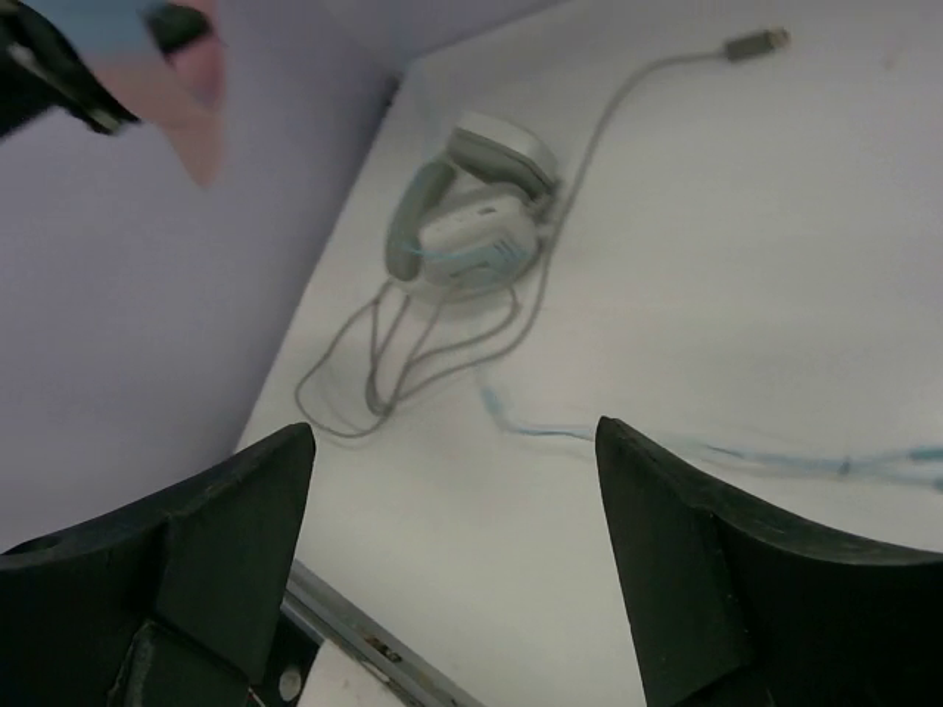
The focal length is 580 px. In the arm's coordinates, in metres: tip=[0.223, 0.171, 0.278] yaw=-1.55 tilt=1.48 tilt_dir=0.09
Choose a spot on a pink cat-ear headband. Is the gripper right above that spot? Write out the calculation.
Pink cat-ear headband: at (174, 92)
Where the gripper would land: (771, 590)
Error right in the image ≈ -0.114 m
Error up in the image ≈ 0.184 m
Image right, in the arm's axes = (cos(yaw), sin(yaw)) = (cos(-1.55), sin(-1.55)) = (0.021, -1.000)
Image up, in the arm's axes = (-sin(yaw), cos(yaw)) = (1.000, 0.021)
Move = error right × image right + error up × image up = -0.114 × (0.021, -1.000) + 0.184 × (1.000, 0.021) = (0.182, 0.118) m
Goal = tip + move = (0.223, 0.171) + (0.182, 0.118) = (0.405, 0.289) m
Distance to move = √(0.182² + 0.118²) = 0.217 m
Lined up (within 0.02 m)? 0.217 ≥ 0.02, so no
